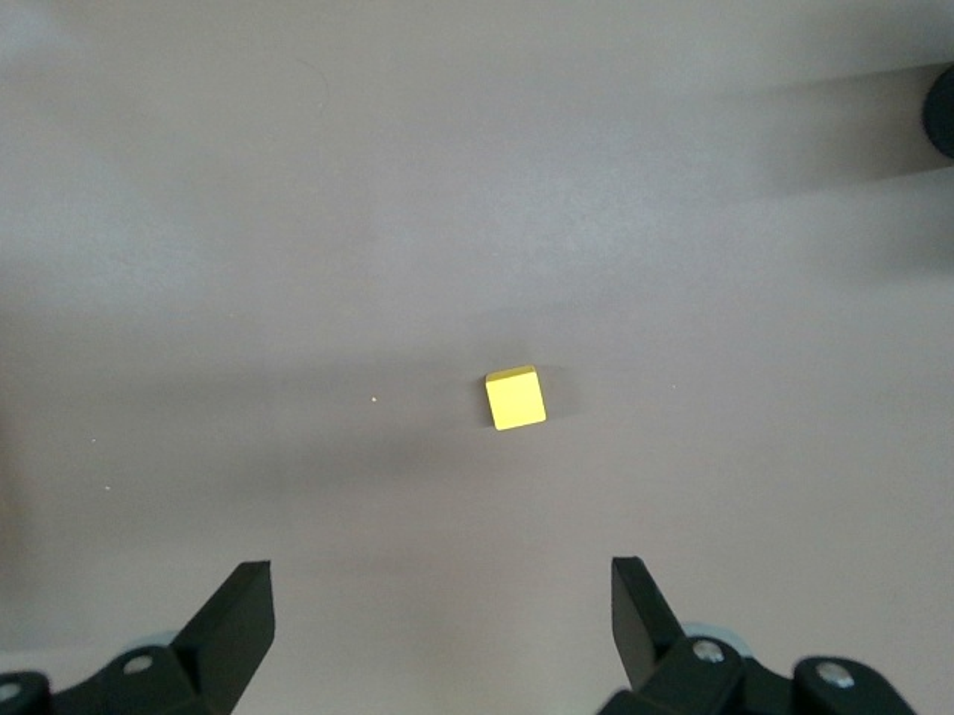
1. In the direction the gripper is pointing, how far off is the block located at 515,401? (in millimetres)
Estimated 394 millimetres.
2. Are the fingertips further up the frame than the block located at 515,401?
No.
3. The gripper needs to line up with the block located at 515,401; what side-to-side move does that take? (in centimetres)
About 4.8 centimetres to the right, I think.
